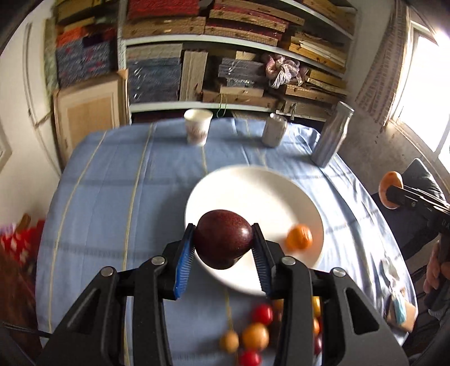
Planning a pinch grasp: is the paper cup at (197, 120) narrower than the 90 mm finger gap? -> yep
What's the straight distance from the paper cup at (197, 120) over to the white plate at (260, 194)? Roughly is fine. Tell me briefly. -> The distance from the paper cup at (197, 120) to the white plate at (260, 194) is 230 mm.
